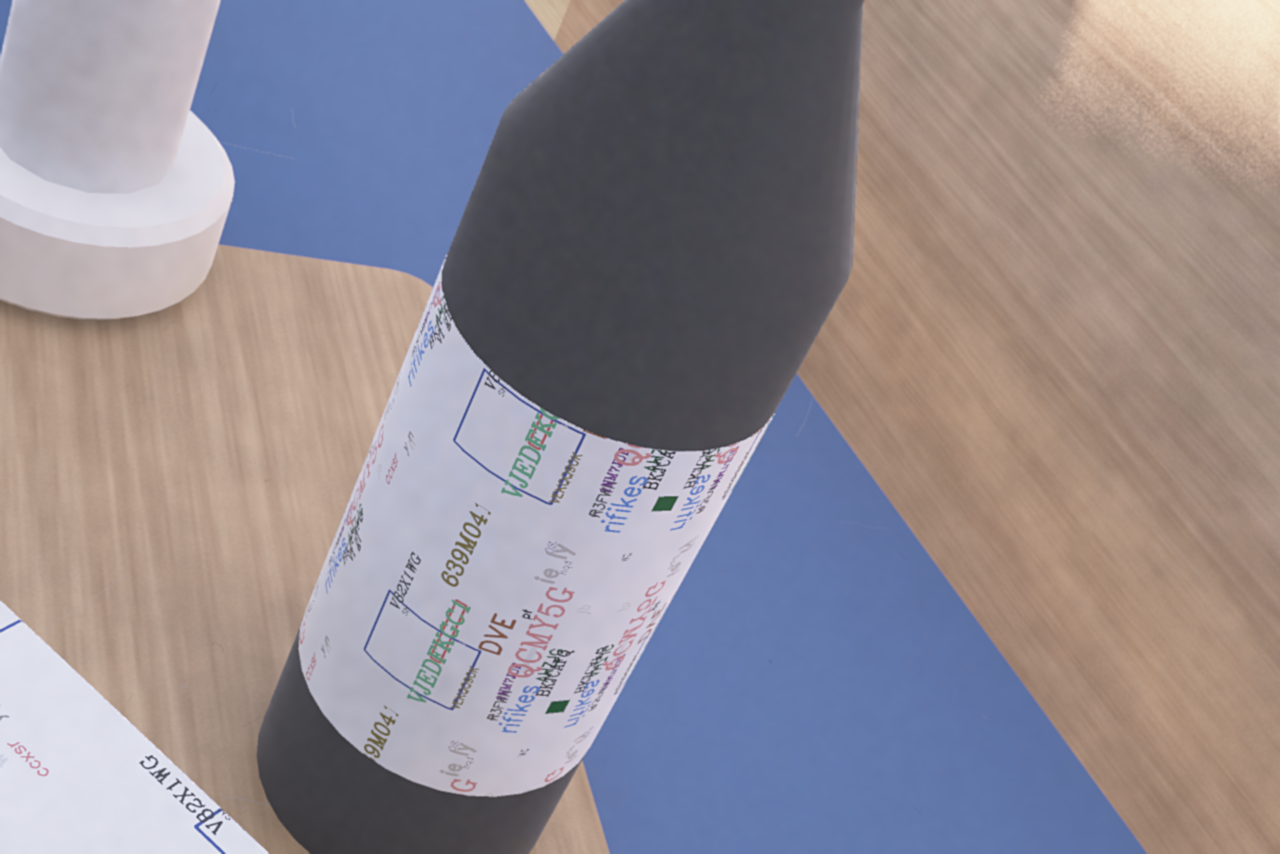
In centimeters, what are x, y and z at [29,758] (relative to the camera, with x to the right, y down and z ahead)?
(-12.1, 6.6, 39.0)

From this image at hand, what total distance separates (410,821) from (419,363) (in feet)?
0.38

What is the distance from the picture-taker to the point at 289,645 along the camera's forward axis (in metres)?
0.52

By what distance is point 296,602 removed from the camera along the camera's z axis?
1.739 feet

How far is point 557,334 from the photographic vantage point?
0.37 meters

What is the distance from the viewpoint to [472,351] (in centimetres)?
38.7

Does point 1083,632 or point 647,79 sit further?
point 1083,632

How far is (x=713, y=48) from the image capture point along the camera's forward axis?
352 millimetres

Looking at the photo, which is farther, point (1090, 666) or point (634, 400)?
point (1090, 666)

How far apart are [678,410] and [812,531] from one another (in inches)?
10.67

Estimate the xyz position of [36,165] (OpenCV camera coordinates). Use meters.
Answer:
(-0.174, -0.075, 0.566)

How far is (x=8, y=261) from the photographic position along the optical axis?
56.2cm

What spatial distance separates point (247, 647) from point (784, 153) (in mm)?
227

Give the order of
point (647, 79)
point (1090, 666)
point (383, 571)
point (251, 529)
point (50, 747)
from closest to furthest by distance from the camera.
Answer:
point (647, 79) < point (50, 747) < point (383, 571) < point (251, 529) < point (1090, 666)

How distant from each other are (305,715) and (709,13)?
0.650 ft

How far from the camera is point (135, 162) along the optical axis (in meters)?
0.57

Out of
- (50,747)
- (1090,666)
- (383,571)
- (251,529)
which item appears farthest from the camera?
(1090,666)

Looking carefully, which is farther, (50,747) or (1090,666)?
(1090,666)

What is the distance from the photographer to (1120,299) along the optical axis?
27.84 inches

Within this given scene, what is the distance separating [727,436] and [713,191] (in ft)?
0.19

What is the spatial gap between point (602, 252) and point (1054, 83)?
412mm

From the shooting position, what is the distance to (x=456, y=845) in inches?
18.17

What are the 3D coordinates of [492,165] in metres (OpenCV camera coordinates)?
(-0.028, -0.051, 0.380)
